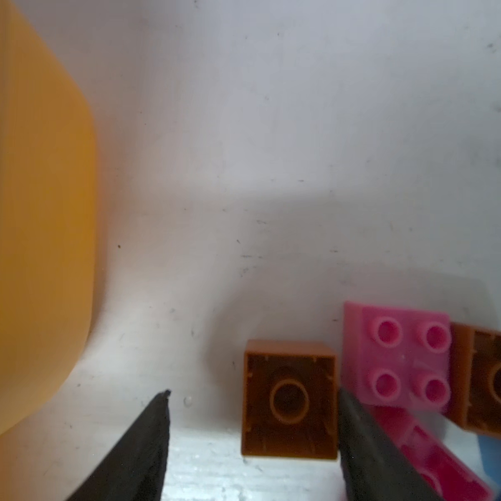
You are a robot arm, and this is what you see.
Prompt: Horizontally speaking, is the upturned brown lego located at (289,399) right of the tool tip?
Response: Yes.

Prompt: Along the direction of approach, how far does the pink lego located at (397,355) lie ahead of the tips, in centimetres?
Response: 1.1 centimetres.

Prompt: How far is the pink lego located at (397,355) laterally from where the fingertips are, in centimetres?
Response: Right 5.0 centimetres.

